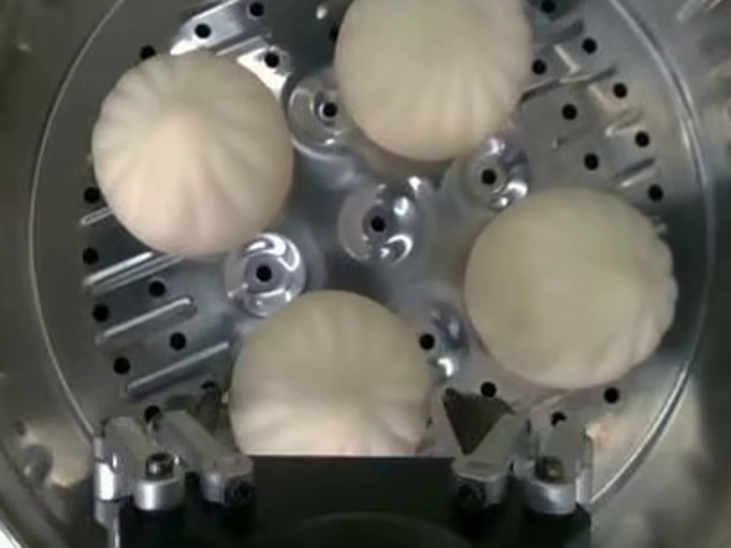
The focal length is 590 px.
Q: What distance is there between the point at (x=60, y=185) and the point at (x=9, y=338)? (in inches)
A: 2.6 in
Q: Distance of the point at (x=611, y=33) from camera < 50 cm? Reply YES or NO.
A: YES
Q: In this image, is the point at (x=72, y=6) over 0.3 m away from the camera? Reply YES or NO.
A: NO
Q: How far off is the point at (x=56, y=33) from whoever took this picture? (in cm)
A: 20.9 cm
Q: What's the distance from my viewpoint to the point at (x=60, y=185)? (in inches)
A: 8.8 in
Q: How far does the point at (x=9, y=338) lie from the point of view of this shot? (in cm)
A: 19.5 cm
